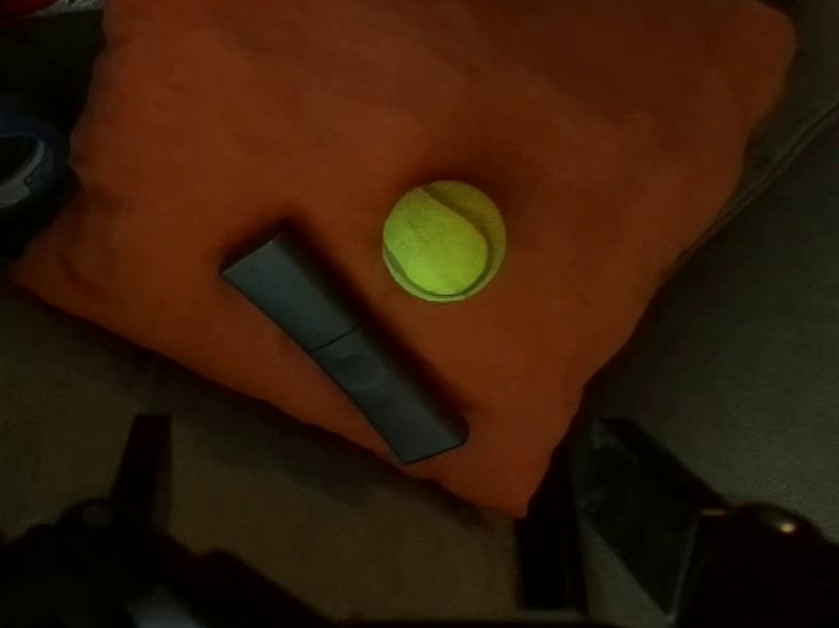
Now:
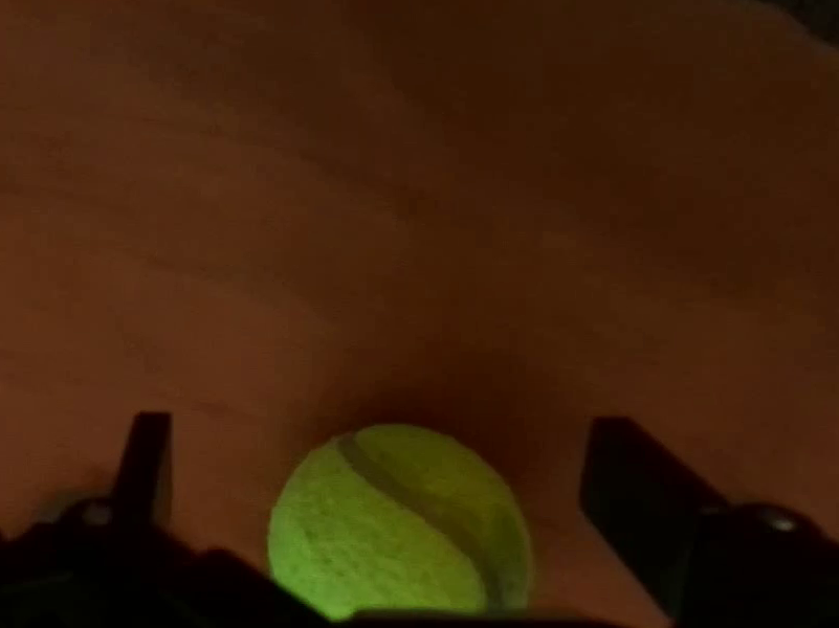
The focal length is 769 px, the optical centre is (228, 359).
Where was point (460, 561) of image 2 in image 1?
[479, 236]
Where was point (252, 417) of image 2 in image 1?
[377, 175]
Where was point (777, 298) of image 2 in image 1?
[636, 121]
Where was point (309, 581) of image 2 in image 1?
[411, 247]
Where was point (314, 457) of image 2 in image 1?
[410, 194]
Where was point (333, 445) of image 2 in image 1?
[419, 188]
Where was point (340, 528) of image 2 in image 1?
[427, 223]
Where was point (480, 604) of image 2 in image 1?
[485, 255]
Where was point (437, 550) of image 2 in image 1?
[470, 231]
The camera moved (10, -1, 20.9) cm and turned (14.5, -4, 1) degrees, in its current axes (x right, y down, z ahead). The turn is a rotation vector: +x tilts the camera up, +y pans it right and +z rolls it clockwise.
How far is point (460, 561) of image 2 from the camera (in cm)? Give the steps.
Match in image 1: (479, 236)
Lens distortion: small
Without the rotation = (479, 236) rotated by (-14.5, 4, -1) degrees = (537, 426)
Parallax in y = 426 - 561 = -135 px
Pixels from centre = 426 - 359 = 67 px
Depth = (focal length * move down - pixels from centre * move ahead) / parallax = (769 * (-1) - 67 * 20.9) / (-135) = (-769 - 1400.3) / (-135) = -2169.3 / (-135) = 16.1 cm
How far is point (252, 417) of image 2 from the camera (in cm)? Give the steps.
Match in image 1: (377, 175)
Lens distortion: small
Without the rotation = (377, 175) rotated by (-14.5, 4, -1) degrees = (427, 369)
Parallax in x = 427 - 252 = 175 px
Pixels from centre = 427 - 228 = 199 px
Depth = (focal length * move right - pixels from centre * move ahead) / parallax = (769 * 10 - 199 * 20.9) / 175 = (7690 - 4159.1) / 175 = 3530.9 / 175 = 20.2 cm
